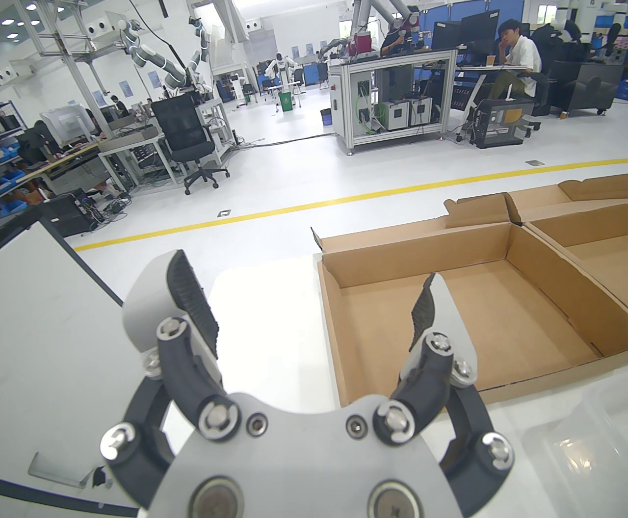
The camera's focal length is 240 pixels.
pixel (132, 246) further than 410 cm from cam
nope
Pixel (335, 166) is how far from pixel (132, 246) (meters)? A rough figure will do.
The distance separating pixel (132, 246) and pixel (335, 166) is roughly 2.22 m.
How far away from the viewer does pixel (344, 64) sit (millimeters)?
The range from the camera to pixel (344, 64) is 2298 mm.
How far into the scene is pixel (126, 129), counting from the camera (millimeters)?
From the lens, pixel (126, 129) is about 3066 mm away.
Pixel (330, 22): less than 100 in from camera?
nope
